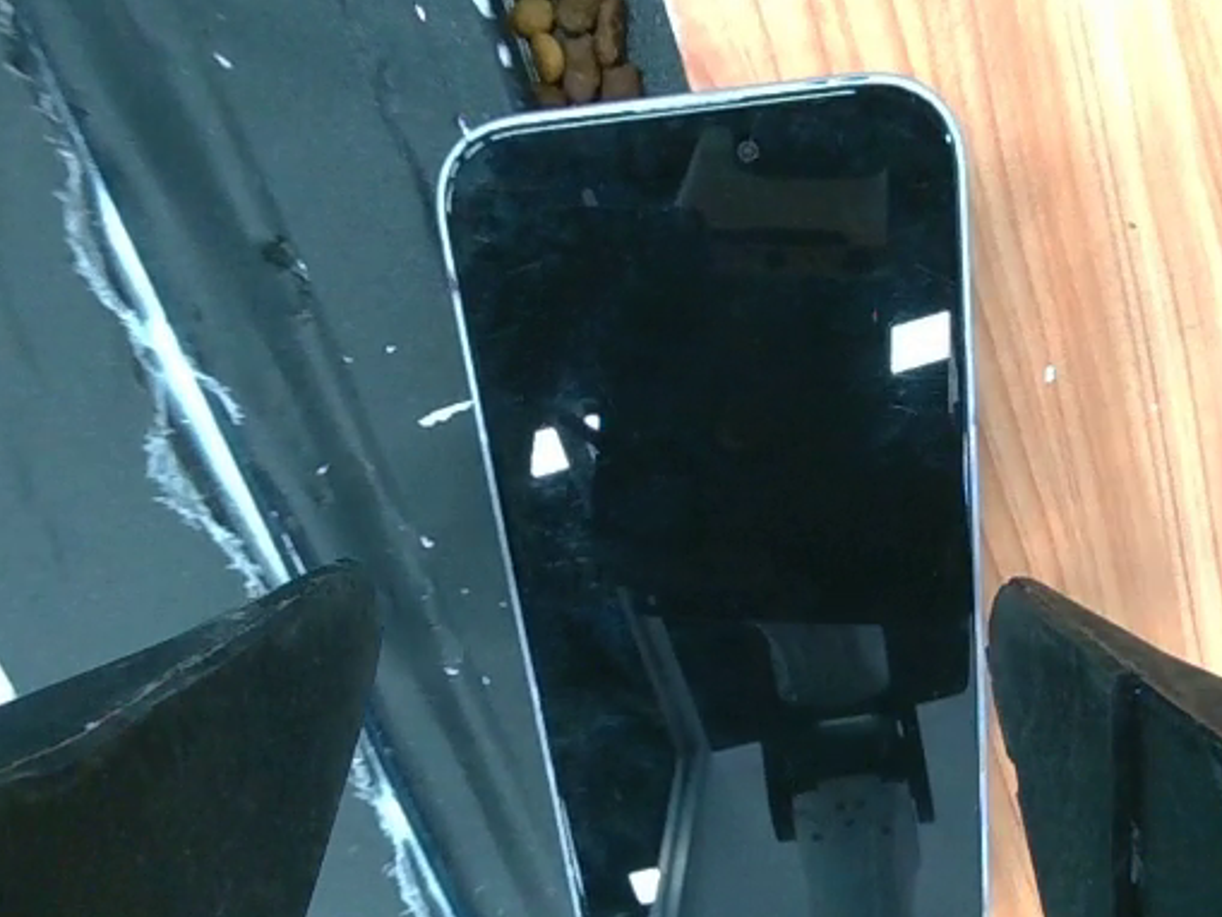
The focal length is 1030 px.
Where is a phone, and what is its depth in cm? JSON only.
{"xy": [735, 519], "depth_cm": 15.5}
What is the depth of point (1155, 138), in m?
0.14
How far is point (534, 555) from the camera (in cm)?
15.7
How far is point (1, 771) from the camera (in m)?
0.07
